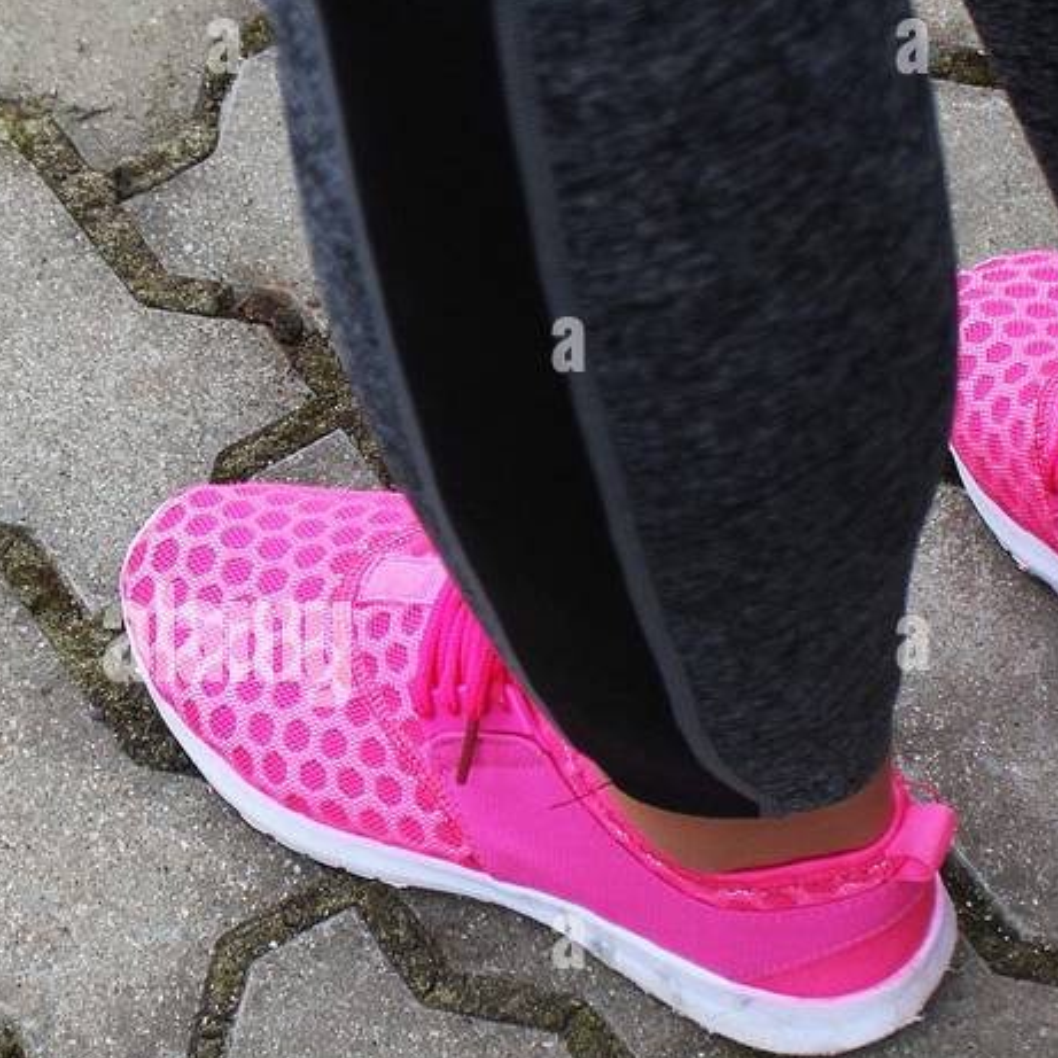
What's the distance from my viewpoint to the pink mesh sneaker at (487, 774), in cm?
93.4 cm
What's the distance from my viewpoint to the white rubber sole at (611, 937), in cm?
94.4 cm
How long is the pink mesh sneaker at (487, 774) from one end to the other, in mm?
251 mm
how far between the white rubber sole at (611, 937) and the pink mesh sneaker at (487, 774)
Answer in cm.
5.7 cm
